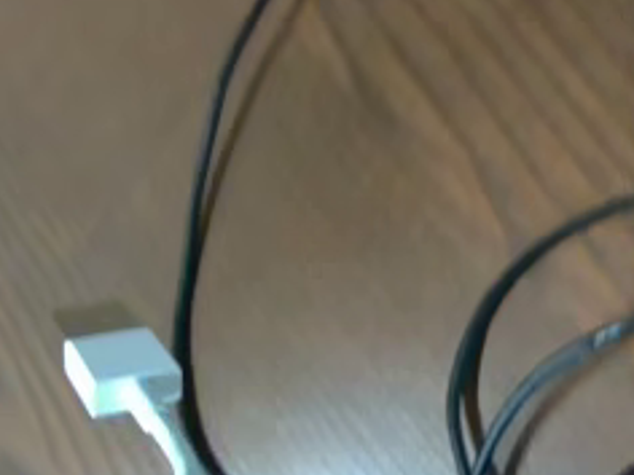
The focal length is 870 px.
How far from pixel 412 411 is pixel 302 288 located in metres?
0.06

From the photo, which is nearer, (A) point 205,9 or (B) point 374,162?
(B) point 374,162

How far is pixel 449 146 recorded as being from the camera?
312 millimetres

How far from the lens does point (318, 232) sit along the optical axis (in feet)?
1.06

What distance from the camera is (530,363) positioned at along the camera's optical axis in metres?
0.28

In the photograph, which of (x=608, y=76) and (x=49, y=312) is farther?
(x=49, y=312)

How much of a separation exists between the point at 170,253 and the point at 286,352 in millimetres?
65

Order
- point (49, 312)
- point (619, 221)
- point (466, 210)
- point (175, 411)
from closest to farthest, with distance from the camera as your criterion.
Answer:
point (619, 221)
point (466, 210)
point (175, 411)
point (49, 312)

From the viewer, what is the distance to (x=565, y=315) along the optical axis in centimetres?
27.9

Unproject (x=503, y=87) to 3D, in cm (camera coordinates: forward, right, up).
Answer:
(31.0, 6.7, 5.3)

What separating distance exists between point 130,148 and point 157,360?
90mm

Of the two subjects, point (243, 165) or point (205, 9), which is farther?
point (205, 9)

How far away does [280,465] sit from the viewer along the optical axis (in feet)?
1.00

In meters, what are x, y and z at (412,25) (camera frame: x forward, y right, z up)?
(0.332, 0.037, 0.078)

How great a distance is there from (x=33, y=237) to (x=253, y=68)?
0.12 meters

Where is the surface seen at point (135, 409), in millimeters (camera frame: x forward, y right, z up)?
(331, -66, -64)

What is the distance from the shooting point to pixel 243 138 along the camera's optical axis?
0.35 meters

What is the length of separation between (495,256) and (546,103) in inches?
2.24

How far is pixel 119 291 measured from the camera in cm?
35.3

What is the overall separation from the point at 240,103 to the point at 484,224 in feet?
0.37

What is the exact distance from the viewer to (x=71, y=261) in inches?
14.42

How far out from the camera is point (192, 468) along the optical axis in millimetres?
314

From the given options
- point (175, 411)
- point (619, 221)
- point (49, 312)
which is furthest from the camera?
point (49, 312)
